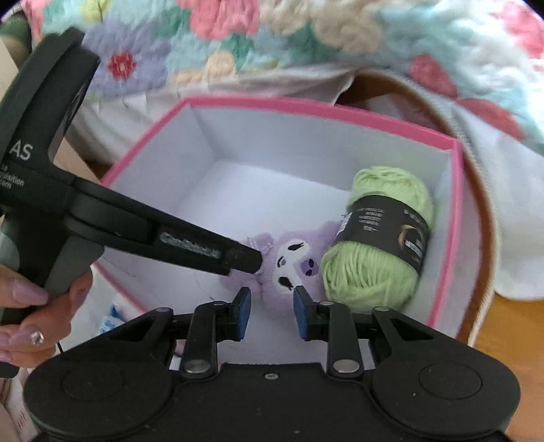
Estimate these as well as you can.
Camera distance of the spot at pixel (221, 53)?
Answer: Depth: 0.249 meters.
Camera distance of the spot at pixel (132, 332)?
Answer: Depth: 0.070 meters.
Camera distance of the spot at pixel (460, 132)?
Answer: Depth: 0.139 meters.
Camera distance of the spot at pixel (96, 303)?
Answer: Depth: 0.263 meters.
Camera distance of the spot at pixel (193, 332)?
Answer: Depth: 0.073 meters.
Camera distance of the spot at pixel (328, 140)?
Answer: Depth: 0.213 meters.
